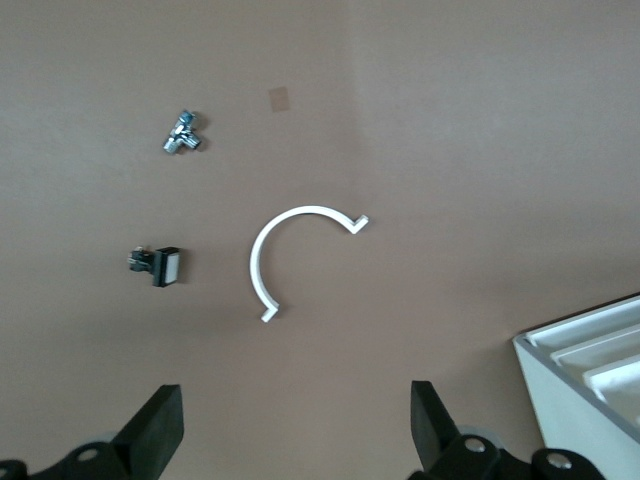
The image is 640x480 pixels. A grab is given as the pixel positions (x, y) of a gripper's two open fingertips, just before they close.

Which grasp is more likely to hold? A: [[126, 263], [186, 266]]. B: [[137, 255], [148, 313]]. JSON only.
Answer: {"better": "A", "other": "finger_hits_object"}

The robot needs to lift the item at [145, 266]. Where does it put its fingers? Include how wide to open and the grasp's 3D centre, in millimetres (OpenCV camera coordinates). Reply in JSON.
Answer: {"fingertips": [[156, 239], [156, 288]], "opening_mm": 69, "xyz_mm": [-230, 28, 534]}

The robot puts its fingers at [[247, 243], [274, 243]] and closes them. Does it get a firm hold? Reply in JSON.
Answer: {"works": true}

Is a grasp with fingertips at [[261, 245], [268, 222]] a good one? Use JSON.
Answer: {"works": false, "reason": "too_narrow"}

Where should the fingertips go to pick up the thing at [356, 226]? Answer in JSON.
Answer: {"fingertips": [[263, 218], [279, 233]]}

